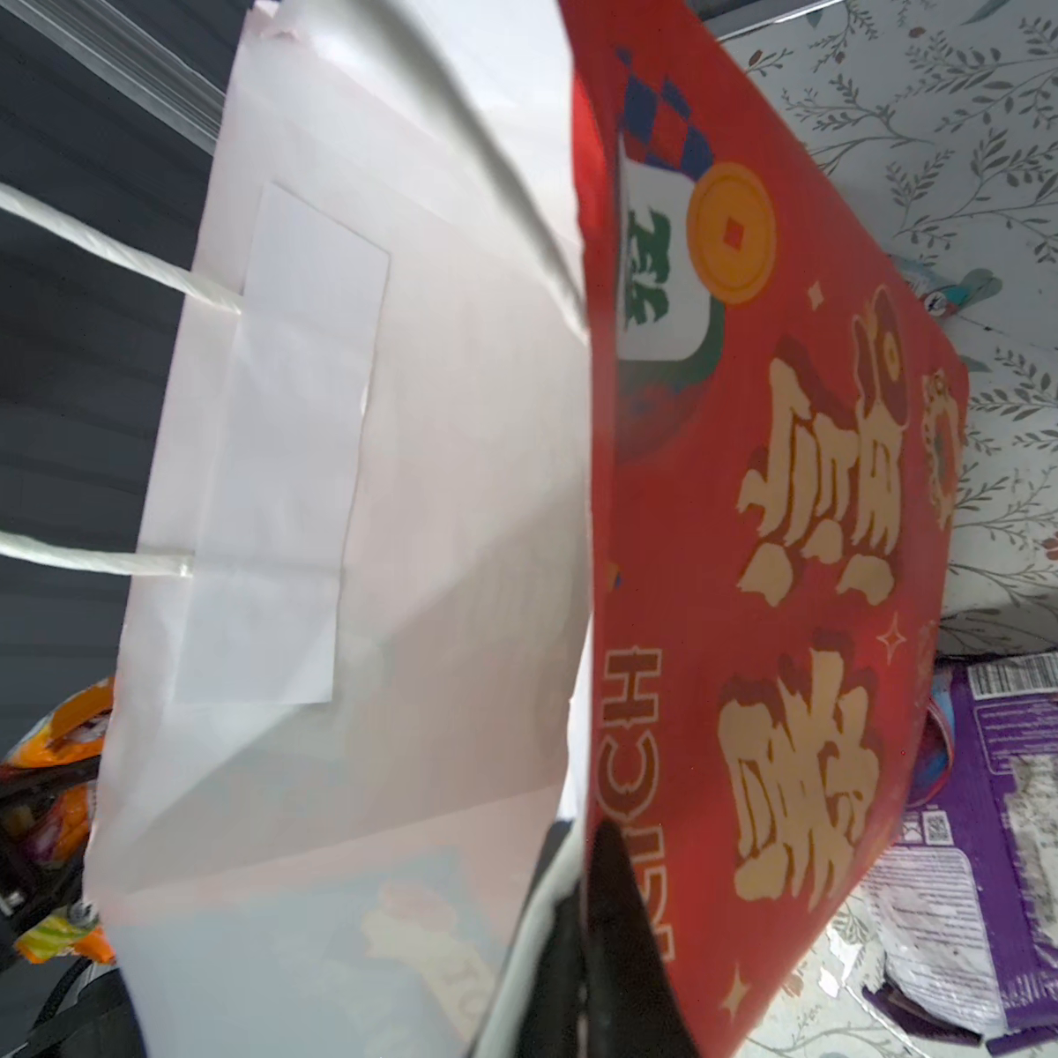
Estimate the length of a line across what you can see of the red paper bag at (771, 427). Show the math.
True span ≈ 17.4 cm
Opposite edges: (761, 97), (790, 968)
Span in the image = √((790 - 761)² + (968 - 97)²) = 871 px
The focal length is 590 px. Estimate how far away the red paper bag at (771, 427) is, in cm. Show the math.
Distance from the camera = focal length × true span / span in the image = 590 × 17.4 / 871 = 11.8 cm
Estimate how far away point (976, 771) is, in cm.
24.6
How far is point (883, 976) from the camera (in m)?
0.282
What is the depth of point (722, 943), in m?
0.112
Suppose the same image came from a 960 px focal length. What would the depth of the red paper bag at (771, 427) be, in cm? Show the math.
Distance from the camera = focal length × true span / span in the image = 960 × 17.4 / 871 = 19.2 cm
